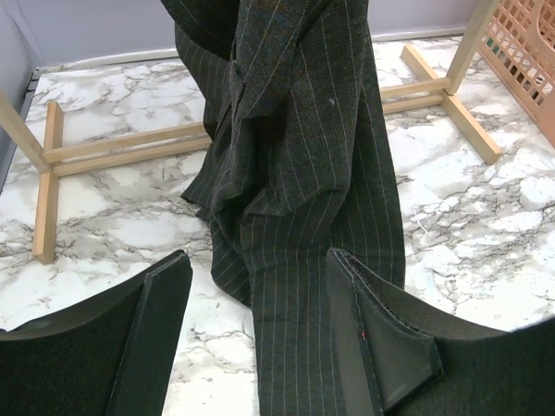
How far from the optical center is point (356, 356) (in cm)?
9.8

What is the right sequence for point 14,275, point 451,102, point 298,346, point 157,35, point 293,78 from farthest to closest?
point 157,35
point 451,102
point 14,275
point 298,346
point 293,78

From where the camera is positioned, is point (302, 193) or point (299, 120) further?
point (302, 193)

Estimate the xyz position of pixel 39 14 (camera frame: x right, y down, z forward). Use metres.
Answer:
(-0.393, -0.320, 0.593)

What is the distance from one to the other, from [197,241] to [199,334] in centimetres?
11.0

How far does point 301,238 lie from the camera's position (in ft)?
1.07

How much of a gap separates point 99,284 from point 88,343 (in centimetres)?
38.0

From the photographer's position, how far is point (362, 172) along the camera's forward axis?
0.27 metres

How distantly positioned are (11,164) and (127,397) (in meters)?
0.55

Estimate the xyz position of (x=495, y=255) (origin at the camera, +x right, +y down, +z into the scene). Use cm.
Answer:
(25.8, 5.6, 42.7)

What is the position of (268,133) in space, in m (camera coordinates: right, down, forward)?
(-0.005, -0.045, 0.220)

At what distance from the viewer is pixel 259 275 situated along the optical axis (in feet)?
1.18

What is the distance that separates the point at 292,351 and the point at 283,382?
29 mm

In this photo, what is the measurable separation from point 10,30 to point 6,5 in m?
0.04

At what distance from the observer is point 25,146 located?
17.06 inches

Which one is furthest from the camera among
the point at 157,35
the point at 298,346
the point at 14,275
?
the point at 157,35

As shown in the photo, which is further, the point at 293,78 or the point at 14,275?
the point at 14,275

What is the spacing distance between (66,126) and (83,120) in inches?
1.04

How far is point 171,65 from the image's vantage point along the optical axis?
2.097 ft

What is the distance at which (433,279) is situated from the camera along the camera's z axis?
409mm

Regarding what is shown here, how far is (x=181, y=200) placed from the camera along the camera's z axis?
1.539 feet

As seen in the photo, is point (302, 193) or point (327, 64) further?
point (302, 193)

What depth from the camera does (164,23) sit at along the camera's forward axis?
2.091 ft
